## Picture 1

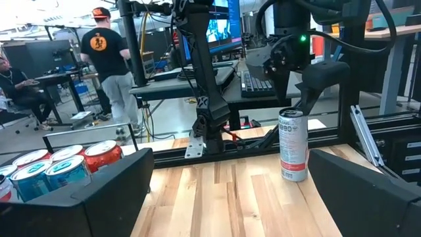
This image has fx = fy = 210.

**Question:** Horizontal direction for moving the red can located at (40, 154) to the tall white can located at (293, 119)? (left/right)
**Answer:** right

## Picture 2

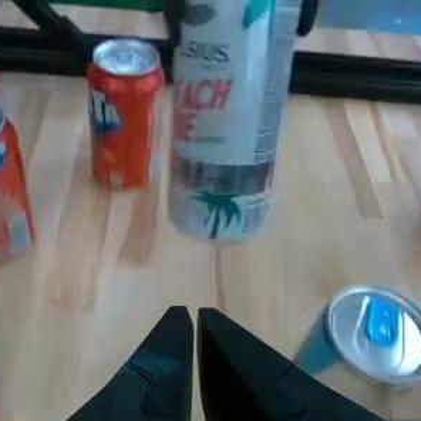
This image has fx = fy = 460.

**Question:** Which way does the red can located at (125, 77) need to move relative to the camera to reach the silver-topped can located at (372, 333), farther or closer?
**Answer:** closer

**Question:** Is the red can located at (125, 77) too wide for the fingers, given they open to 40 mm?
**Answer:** Yep

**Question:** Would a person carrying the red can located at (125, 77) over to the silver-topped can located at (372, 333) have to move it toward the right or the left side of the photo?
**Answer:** right

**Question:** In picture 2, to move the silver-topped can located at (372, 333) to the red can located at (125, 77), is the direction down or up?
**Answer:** up

